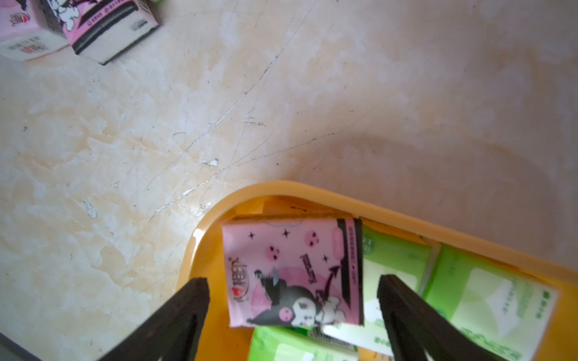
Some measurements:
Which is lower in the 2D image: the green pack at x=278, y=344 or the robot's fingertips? the green pack at x=278, y=344
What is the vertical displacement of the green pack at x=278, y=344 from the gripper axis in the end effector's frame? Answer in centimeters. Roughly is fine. down: 6 cm
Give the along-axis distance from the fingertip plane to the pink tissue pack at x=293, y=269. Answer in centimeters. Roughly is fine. approximately 1 cm
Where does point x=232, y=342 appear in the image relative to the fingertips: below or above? below
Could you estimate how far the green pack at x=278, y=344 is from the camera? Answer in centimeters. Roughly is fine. approximately 14 cm
